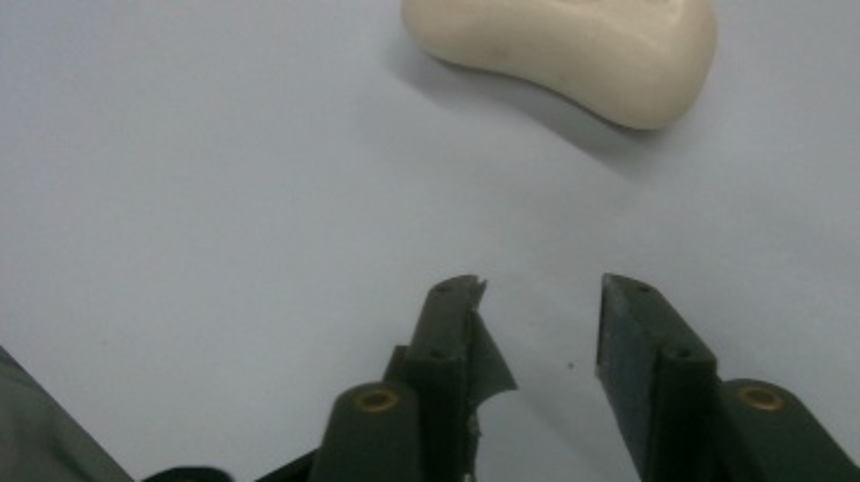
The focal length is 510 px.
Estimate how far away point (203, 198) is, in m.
0.160
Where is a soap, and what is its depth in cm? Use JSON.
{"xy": [572, 48], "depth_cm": 14.8}
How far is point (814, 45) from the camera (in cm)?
17.7
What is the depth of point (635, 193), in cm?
16.0
